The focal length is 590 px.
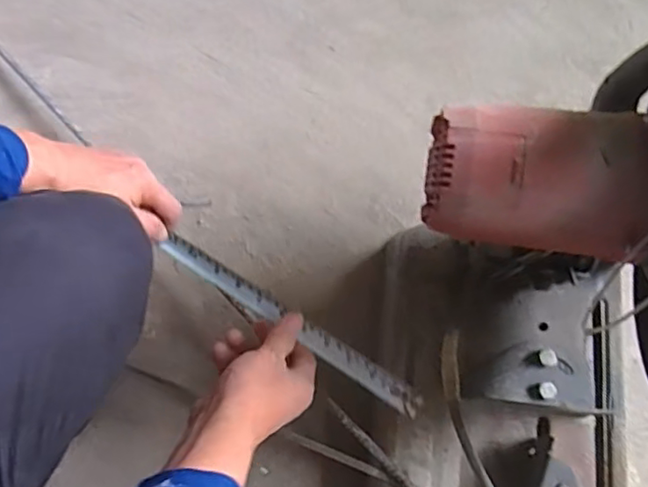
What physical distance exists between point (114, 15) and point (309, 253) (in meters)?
0.462

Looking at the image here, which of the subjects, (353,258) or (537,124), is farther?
(353,258)

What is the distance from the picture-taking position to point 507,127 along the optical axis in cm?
38.1

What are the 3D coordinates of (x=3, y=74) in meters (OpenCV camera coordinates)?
(-0.439, -0.232, 0.803)

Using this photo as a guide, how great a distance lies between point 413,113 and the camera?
810 millimetres

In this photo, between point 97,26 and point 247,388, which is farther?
point 97,26

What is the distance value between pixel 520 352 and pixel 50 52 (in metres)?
0.738

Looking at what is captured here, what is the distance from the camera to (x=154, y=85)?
81.0cm

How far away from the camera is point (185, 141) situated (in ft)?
2.584

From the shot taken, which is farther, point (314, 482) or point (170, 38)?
point (170, 38)

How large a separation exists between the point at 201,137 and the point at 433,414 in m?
0.462

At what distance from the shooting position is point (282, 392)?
0.454 metres

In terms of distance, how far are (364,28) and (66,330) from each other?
64.3 centimetres

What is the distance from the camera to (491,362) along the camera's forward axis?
63.5 cm

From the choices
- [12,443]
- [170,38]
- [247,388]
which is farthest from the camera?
[170,38]

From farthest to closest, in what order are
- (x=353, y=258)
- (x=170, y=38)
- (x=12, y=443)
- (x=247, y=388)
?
(x=170, y=38) > (x=353, y=258) > (x=247, y=388) > (x=12, y=443)

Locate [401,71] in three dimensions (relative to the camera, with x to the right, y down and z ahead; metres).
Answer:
(0.111, -0.244, 0.834)

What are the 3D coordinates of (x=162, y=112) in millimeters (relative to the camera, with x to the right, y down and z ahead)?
(-221, -179, 800)

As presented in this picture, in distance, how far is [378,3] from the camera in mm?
874

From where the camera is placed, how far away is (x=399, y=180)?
0.774m

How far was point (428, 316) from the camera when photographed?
0.658 m

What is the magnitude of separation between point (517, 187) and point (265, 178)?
45.6cm

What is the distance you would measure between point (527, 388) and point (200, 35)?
637 mm
